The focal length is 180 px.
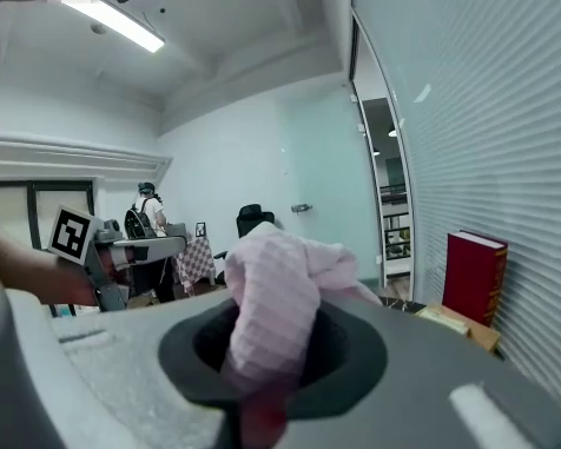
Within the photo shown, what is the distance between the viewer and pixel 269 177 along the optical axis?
6.784ft

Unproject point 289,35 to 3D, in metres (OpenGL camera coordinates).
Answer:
(0.140, 2.604, -1.662)

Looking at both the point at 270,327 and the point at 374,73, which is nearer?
the point at 270,327

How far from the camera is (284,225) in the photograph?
212.8 centimetres

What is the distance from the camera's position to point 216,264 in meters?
2.665

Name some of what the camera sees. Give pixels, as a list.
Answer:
- pink cloth [278,308]

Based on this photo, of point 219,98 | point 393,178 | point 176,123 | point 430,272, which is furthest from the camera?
point 393,178

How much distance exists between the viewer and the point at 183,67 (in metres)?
1.949

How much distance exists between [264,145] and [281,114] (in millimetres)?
424

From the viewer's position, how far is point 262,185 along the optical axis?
211.7 cm

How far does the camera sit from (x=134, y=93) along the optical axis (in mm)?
2004

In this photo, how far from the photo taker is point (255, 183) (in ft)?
7.031

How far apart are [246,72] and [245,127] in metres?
0.914

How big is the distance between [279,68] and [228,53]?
40.41 inches

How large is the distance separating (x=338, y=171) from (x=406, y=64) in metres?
1.318

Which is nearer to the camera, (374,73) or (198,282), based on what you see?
(374,73)

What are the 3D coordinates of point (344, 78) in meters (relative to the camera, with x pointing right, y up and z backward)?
(0.749, 1.626, -1.543)

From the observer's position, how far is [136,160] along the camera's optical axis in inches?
84.72
